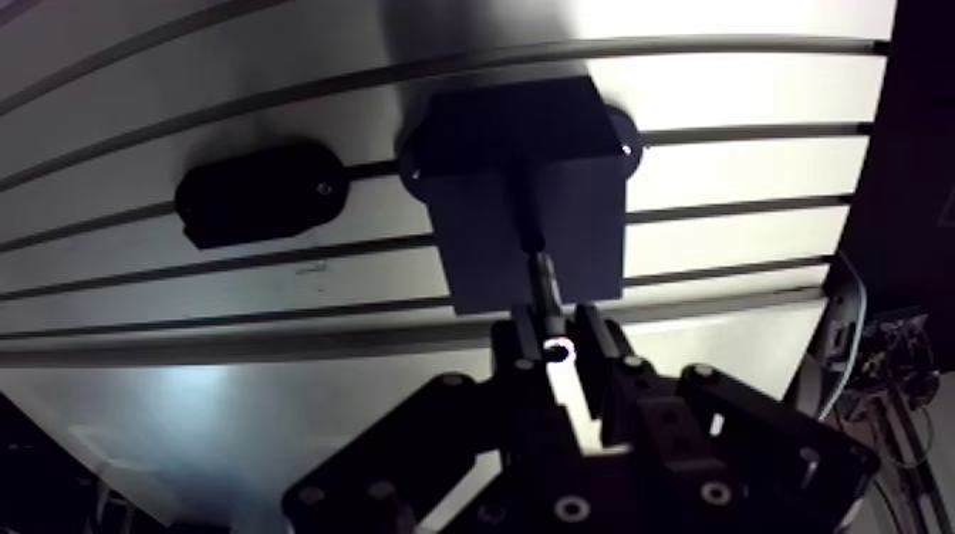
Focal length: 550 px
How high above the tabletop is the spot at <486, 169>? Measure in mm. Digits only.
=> 71
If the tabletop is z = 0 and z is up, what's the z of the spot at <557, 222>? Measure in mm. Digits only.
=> 71
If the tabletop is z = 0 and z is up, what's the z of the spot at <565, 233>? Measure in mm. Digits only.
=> 71
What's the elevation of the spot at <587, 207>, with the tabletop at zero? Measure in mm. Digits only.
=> 71
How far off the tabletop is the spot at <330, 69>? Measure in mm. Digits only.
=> 0
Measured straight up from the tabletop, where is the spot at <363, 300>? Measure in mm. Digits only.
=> 0
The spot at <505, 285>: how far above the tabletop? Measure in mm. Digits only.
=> 70
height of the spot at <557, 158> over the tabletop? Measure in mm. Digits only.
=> 69
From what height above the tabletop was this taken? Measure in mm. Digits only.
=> 236
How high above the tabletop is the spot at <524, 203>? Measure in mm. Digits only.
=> 71
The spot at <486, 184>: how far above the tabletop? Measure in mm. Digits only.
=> 71
